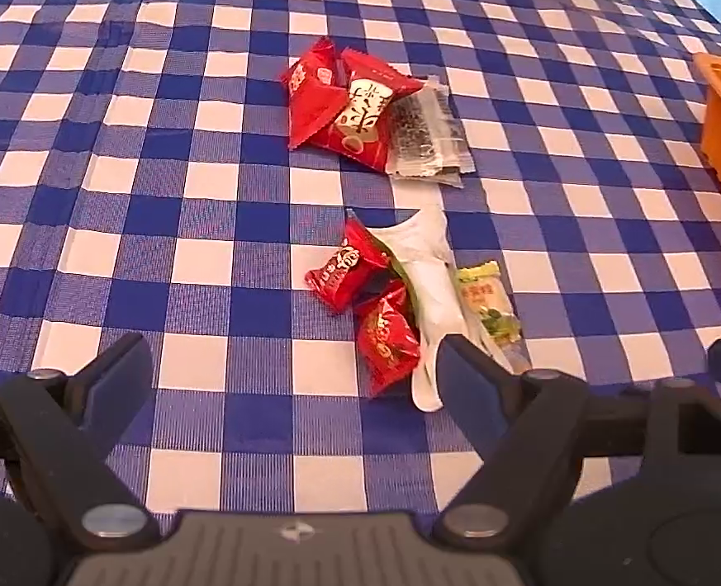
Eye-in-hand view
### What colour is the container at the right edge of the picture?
The container is orange.

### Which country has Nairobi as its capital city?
Kenya

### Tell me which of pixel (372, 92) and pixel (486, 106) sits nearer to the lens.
Pixel (372, 92) is the nearer one.

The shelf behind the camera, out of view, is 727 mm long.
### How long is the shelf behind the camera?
727 mm

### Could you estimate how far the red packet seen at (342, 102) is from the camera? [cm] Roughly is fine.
Its depth is about 33 cm.

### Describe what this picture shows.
Two small groups of wrapped snacks and packets lie on a checked tablecloth, with dark gripper fingers in the foreground and part of a container at the right edge.

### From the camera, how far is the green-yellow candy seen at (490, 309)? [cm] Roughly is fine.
It's roughly 29 cm from the lens.

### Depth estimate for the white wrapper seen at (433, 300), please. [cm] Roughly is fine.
Looks like 27 cm.

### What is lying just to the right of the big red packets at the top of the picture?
A clear and silvery packet

